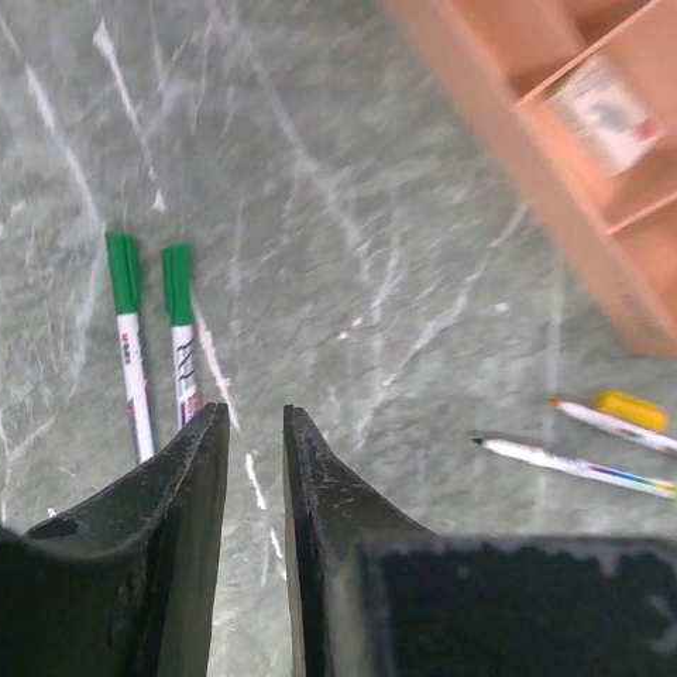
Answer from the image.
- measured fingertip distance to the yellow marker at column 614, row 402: 11 inches
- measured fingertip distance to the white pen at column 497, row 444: 9 inches
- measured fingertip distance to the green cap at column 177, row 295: 6 inches
